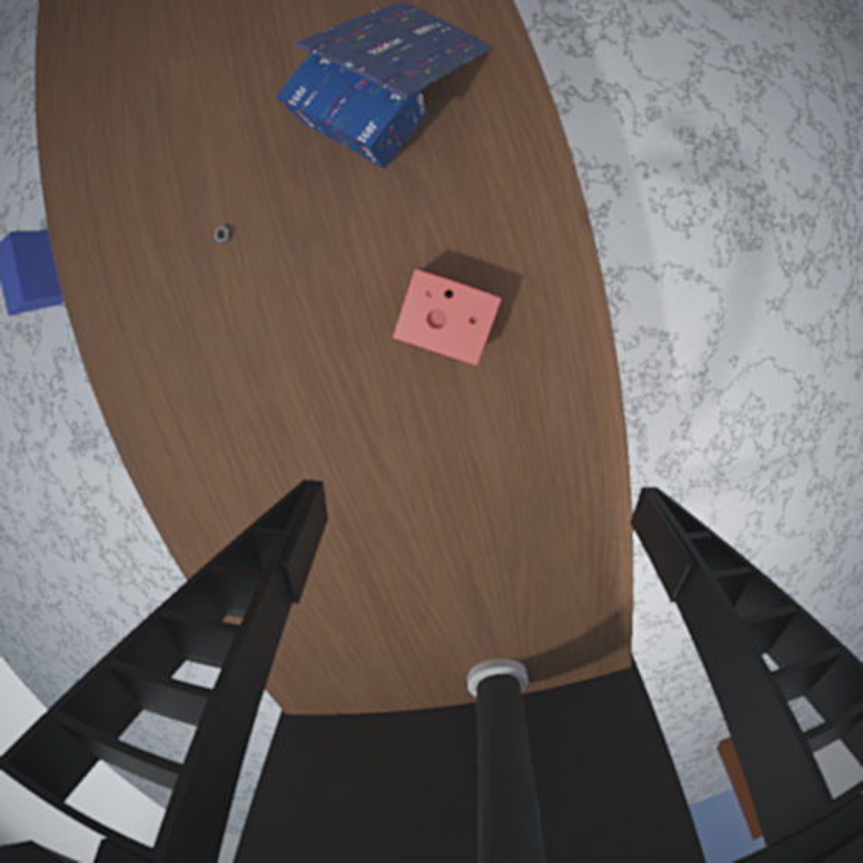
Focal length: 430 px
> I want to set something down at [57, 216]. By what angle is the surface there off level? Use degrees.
0
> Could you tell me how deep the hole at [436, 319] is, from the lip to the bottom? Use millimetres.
8
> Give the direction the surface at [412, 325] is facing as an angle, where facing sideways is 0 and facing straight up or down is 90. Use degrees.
90
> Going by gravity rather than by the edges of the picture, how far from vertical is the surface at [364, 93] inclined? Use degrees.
90
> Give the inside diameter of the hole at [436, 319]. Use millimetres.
17
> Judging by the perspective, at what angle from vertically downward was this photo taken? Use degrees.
21
